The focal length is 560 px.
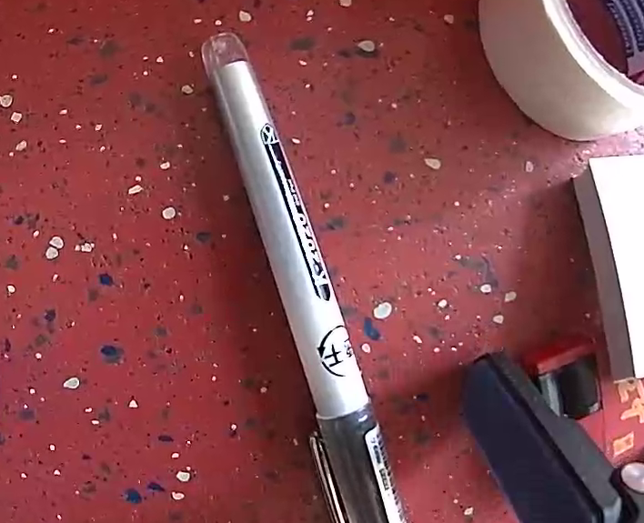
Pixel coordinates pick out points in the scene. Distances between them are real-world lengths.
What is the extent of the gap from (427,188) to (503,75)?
0.106ft

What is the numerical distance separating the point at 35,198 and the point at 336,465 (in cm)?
8.1

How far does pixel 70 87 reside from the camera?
0.105m

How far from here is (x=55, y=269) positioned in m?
0.105

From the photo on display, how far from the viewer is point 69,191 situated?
0.105m

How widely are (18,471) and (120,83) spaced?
8.8 cm

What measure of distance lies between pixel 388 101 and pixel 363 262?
1.37 inches

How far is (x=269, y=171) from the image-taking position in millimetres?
104

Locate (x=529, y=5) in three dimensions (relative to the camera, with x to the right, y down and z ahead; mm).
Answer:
(43, -49, 97)

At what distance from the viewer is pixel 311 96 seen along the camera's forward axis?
0.114 m

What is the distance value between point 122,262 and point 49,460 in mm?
47

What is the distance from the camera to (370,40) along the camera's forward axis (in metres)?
0.116

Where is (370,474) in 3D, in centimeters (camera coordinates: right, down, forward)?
(1.1, 4.2, 10.5)

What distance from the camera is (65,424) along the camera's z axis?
0.106m

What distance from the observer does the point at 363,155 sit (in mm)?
116

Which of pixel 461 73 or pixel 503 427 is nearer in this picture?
pixel 503 427

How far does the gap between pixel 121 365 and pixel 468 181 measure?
8.3cm

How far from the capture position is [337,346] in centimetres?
10.4

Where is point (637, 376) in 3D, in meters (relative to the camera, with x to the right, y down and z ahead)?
(0.068, 0.026, 0.105)

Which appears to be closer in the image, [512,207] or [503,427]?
[503,427]
